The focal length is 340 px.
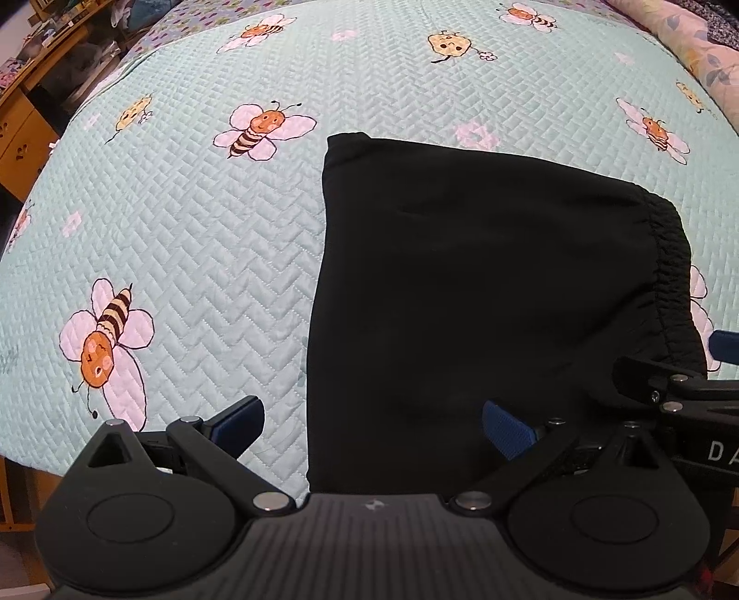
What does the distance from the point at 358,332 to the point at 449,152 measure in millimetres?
166

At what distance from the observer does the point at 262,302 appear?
283 mm

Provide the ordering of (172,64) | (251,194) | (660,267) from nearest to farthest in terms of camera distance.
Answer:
1. (660,267)
2. (251,194)
3. (172,64)

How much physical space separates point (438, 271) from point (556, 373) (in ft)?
0.36

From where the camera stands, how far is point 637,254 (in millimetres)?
205

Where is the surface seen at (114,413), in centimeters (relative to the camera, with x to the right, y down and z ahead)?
(-25.1, 9.2, 25.2)

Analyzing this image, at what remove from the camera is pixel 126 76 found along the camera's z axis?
532 millimetres

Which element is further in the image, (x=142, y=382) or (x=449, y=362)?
(x=142, y=382)

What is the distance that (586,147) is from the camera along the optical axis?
0.33 meters

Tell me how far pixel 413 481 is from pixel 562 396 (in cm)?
11.2

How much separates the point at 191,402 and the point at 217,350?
5.1cm

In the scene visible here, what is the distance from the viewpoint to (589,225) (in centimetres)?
22.2

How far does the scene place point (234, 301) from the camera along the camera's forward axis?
0.28 metres

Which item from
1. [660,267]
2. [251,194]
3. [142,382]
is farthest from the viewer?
[251,194]

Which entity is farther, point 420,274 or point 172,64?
point 172,64

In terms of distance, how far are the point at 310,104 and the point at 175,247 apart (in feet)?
0.81

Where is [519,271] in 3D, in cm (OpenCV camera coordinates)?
(10.2, -3.3, 22.7)

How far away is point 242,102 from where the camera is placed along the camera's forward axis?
1.308 feet

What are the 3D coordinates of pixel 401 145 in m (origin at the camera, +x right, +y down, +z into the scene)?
(0.022, -0.147, 0.268)

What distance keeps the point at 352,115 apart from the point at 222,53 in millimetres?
411

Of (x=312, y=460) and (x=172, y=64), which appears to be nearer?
(x=312, y=460)

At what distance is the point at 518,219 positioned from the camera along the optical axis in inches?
9.30

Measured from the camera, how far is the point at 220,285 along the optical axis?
0.29m
